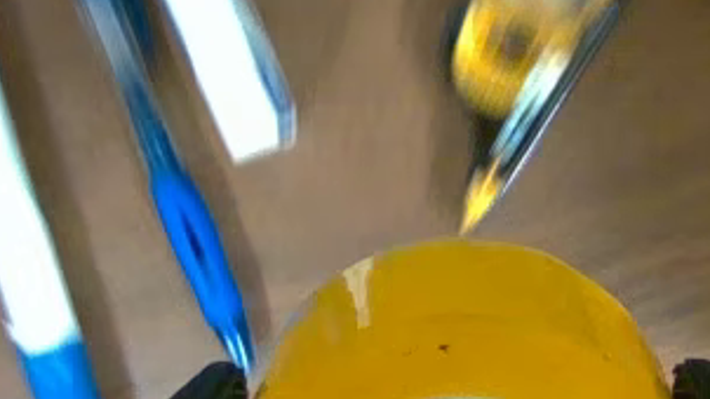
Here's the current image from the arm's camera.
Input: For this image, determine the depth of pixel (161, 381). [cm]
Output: 23.1 centimetres
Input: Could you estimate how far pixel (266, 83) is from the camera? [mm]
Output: 187 millimetres
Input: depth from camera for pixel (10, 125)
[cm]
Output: 21.6 centimetres
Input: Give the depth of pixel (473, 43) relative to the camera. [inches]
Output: 7.6 inches
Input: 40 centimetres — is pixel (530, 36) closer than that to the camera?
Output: yes
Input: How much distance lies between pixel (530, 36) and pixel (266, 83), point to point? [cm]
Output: 6.7 centimetres
